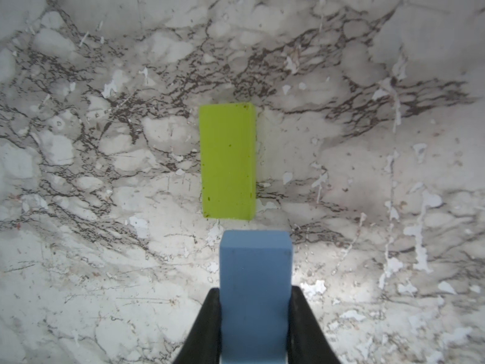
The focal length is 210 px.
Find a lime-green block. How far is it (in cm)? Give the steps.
Location: (228, 161)
Endpoints: (200, 161), (256, 161)
Apparent span = 256 - 200 = 56 px
Actual span ≈ 3.2 cm
Distance from the camera = focal length × actual span / apparent span = 210 × 3.2 / 56 = 12.0 cm
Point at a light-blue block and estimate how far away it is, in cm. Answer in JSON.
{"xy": [255, 287], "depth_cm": 7.7}
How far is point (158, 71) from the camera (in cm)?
13.0
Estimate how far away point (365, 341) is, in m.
0.130
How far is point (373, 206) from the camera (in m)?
0.118
